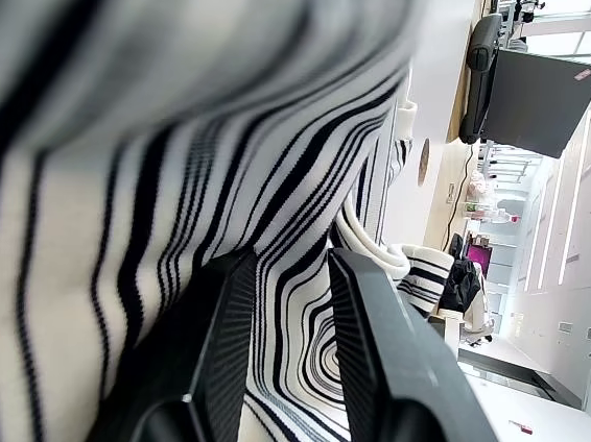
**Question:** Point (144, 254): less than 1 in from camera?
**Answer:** nope

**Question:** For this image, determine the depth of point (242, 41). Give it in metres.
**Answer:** 0.068 m

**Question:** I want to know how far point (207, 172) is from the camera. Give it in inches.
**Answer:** 2.9 in

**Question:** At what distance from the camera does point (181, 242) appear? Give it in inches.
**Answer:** 2.9 in

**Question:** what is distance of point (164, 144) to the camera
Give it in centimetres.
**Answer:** 6.7 cm

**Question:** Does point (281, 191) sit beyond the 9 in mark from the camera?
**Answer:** nope

